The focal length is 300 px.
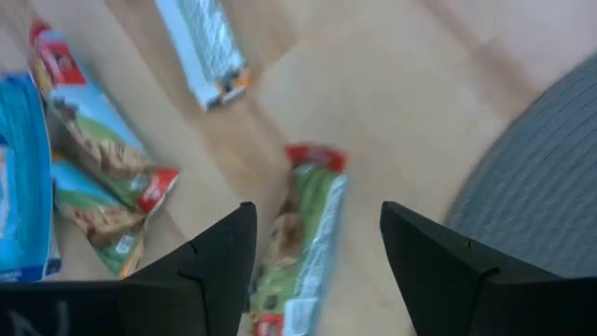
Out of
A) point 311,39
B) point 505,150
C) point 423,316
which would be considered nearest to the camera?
point 423,316

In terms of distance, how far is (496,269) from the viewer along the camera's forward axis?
0.06 metres

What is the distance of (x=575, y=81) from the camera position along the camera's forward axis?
138 mm

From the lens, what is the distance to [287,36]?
170mm

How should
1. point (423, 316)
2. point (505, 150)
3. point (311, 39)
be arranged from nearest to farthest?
1. point (423, 316)
2. point (505, 150)
3. point (311, 39)

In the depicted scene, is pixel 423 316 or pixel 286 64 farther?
pixel 286 64

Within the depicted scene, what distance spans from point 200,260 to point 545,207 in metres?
0.16

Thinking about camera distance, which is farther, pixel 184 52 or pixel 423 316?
pixel 184 52

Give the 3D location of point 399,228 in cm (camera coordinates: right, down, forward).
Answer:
(3.0, 1.8, 9.0)

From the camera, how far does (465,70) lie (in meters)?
0.15

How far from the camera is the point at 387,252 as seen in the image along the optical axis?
10.0 cm

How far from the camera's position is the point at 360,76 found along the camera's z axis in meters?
0.16

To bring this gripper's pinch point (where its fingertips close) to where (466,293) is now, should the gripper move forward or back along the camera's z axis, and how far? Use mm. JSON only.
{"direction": "back", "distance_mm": 47}

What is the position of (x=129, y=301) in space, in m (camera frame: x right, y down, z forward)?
(-0.021, 0.017, 0.038)

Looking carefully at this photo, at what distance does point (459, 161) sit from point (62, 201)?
226 mm

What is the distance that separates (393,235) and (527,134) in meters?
0.10

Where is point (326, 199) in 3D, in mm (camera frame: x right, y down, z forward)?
(14, 15, 144)

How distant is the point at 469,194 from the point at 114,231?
0.635 feet

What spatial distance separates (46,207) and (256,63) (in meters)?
0.16

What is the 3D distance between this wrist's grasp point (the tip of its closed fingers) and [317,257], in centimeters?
4.5

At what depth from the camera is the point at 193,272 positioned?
6.1 centimetres

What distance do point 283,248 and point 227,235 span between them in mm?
72

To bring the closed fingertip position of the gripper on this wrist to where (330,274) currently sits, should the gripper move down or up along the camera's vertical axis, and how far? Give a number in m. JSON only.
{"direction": "down", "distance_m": 0.040}

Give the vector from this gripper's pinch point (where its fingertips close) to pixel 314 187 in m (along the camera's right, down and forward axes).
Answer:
(-0.002, -0.009, 0.035)

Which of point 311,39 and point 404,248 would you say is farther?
point 311,39

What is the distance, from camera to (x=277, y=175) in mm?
172

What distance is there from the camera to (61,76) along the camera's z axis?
175 millimetres
